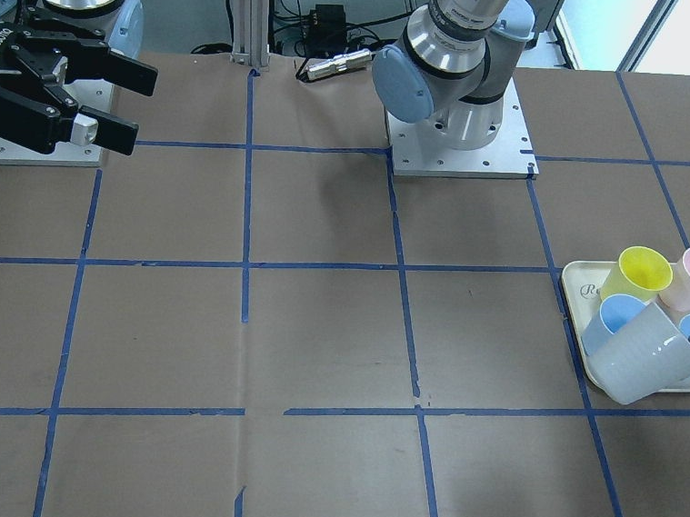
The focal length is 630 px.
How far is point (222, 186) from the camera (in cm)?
104.0
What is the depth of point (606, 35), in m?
2.527
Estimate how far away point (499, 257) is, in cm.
99.7
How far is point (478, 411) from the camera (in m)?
0.866
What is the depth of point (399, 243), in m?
1.000
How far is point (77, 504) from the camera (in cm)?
78.2
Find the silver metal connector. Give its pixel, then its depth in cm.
(342, 62), 117.2 cm
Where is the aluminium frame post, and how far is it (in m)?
(251, 46), 1.160 m
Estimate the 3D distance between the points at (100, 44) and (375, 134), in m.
0.714
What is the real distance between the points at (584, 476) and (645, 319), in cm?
32.5
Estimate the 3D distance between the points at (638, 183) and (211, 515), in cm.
90.1
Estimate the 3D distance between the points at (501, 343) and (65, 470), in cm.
62.3
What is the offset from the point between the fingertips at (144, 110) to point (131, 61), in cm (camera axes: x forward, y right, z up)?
2.0, -1.4, 4.3
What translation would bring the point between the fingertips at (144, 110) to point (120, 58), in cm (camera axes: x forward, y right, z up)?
1.7, -2.2, 4.5
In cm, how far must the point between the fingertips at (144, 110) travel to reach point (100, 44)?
6.7
